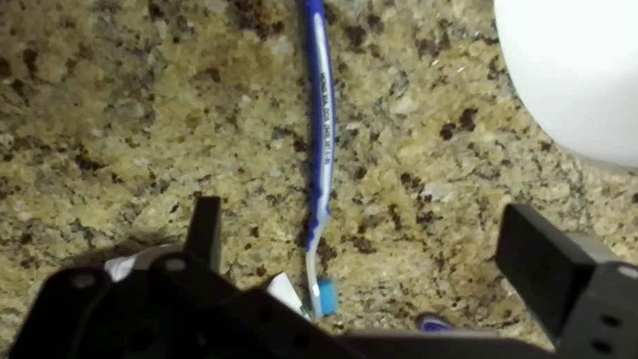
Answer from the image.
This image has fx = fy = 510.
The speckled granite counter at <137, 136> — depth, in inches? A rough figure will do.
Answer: It's about 9 inches away.
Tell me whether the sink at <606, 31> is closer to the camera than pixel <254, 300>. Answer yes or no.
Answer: no
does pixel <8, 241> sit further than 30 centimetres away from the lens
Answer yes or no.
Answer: no
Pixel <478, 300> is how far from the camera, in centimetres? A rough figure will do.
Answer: That's 34 centimetres.
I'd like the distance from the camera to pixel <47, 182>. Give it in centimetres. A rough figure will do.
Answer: Maybe 23 centimetres.
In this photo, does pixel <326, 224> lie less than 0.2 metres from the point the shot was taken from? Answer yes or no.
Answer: no
